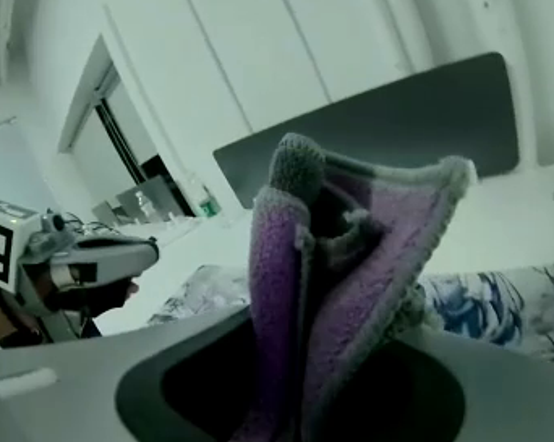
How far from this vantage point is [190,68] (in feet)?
2.47

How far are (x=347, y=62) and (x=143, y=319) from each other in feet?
2.73

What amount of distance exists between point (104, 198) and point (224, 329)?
114.40 inches

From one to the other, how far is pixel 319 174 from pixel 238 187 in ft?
2.40

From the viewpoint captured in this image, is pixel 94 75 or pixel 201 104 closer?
pixel 201 104

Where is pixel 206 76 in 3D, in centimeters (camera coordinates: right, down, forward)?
(-25.1, -48.8, 74.2)

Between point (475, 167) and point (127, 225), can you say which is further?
point (127, 225)

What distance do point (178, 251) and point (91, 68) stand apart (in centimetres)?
126.6

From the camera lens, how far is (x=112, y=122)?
1.52 meters

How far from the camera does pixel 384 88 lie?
1.329ft

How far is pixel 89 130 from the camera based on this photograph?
5.741 ft

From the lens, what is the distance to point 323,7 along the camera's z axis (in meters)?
0.46

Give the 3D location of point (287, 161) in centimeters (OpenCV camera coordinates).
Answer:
(0.4, -2.5, 9.9)

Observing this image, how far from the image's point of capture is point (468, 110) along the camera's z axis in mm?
349

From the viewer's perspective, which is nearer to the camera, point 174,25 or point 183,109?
point 174,25

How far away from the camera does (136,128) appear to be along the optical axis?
1.44 meters

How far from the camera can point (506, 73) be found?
0.27 meters
